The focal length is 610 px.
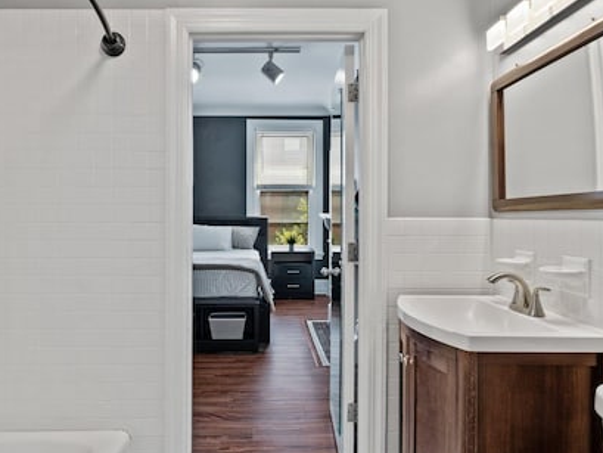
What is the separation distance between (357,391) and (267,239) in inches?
201

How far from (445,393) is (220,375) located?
279 centimetres

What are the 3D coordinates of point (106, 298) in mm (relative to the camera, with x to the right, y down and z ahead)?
(-852, 316, 2613)

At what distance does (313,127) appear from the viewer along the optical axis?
8038 mm

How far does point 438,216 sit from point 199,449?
1.72 m

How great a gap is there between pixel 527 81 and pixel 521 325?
95cm

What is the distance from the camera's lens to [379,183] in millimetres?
2672

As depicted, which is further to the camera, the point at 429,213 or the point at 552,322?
the point at 429,213

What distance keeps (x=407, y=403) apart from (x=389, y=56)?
4.78 feet

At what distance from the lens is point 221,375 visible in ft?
14.6

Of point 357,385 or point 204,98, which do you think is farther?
point 204,98

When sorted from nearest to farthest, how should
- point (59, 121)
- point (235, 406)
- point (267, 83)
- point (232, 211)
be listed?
point (59, 121) < point (235, 406) < point (267, 83) < point (232, 211)

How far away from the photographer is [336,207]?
3503 mm

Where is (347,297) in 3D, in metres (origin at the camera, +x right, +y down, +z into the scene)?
(0.21, 0.33, 2.89)

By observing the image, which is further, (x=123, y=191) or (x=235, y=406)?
(x=235, y=406)

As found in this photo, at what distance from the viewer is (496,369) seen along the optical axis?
180 cm

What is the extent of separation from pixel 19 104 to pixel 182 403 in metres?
1.48

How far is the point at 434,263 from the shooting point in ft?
8.92

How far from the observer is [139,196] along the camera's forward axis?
2.62 m

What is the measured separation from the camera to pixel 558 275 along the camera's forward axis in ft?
7.01

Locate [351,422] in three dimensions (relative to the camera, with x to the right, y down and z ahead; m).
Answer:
(0.22, 0.89, 2.78)

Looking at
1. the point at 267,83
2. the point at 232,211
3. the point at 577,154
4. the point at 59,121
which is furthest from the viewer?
the point at 232,211

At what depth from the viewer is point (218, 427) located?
345 cm
